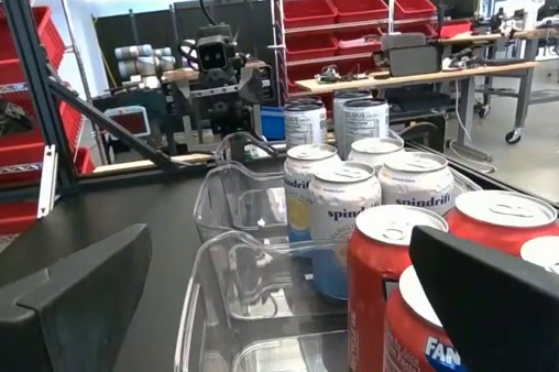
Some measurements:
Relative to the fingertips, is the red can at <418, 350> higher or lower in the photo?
lower

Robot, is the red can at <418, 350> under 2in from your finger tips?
nope

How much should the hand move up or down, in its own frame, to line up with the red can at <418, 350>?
down: 2.5in

